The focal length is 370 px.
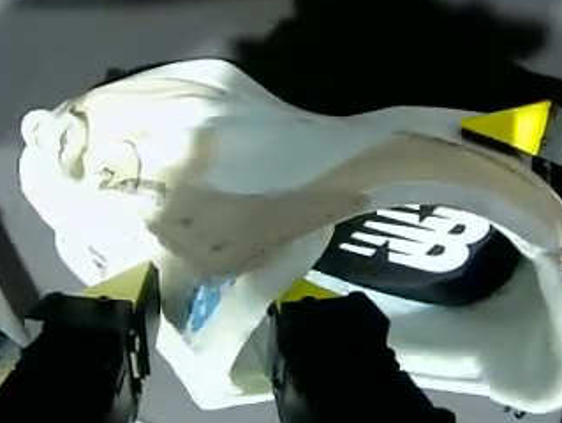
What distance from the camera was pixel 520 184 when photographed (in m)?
0.10

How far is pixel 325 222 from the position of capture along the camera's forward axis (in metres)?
0.10

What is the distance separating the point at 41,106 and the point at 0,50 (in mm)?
69

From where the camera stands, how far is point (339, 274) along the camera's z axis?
16.5 cm

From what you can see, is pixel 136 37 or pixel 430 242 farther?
pixel 136 37

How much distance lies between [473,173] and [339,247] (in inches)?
2.83

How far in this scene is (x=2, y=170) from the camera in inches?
10.69

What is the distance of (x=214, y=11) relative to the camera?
0.548 feet

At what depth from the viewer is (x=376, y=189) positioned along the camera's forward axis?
0.337 feet

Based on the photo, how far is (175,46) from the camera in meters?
0.18

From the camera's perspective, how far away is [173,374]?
31.3cm

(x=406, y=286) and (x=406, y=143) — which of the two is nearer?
(x=406, y=143)

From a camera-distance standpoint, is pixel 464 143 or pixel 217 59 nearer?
pixel 464 143

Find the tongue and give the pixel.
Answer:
(201, 298)

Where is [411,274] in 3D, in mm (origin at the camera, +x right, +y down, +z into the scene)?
(56, 28, 152)

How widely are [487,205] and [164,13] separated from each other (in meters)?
0.18

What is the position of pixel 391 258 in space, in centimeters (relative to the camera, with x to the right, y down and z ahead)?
(4.6, 2.1, 15.2)

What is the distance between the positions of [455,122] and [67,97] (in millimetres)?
233
